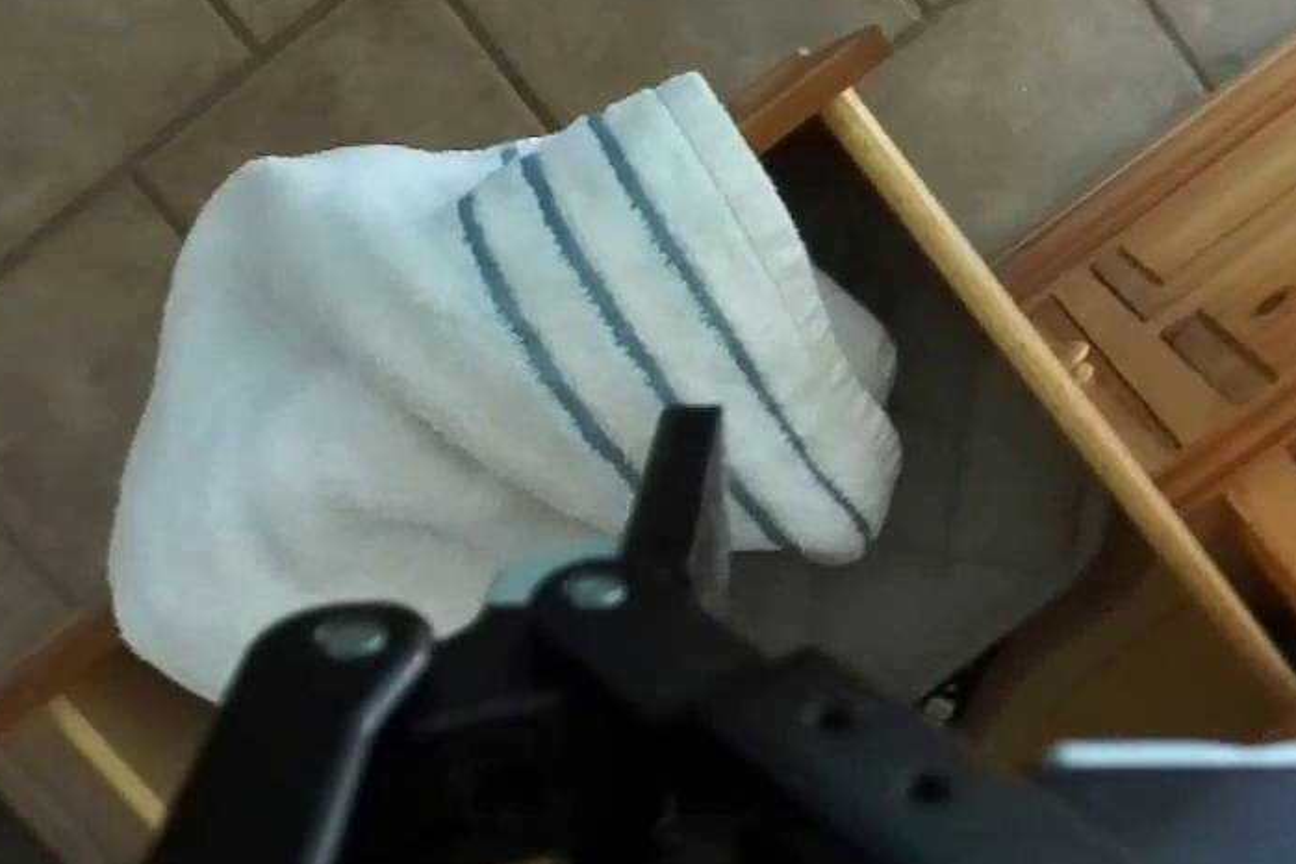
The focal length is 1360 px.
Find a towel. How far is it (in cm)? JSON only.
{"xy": [451, 312], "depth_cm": 38.8}
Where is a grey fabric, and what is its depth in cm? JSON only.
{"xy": [987, 544], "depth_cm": 52.5}
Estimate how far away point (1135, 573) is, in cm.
53.0
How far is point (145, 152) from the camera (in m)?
1.154
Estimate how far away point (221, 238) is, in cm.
45.8
